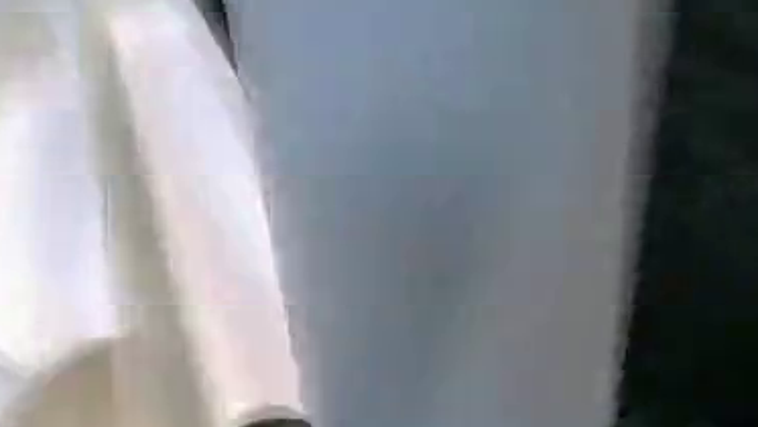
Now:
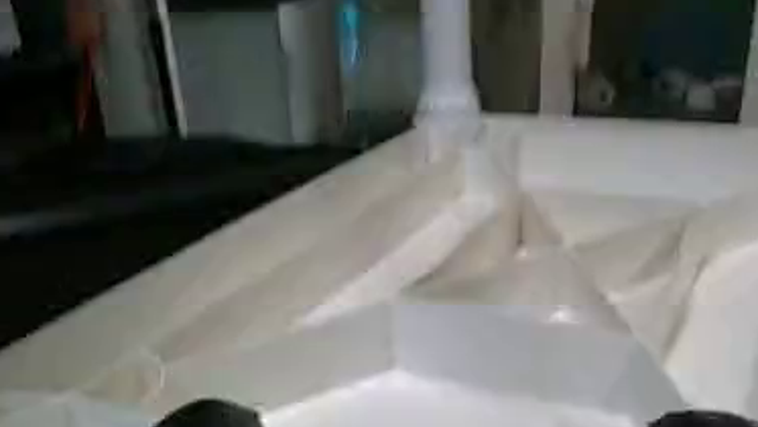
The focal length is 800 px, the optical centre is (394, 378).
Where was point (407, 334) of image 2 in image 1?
out of view
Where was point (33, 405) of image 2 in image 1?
out of view
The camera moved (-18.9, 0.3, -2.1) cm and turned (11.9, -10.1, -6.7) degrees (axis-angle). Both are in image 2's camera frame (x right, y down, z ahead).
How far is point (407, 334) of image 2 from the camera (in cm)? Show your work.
In image 1: out of view, so can't triangulate
Estimated depth ≈ 34.4 cm
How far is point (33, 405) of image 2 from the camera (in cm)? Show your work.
In image 1: out of view, so can't triangulate
Estimated depth ≈ 26.2 cm
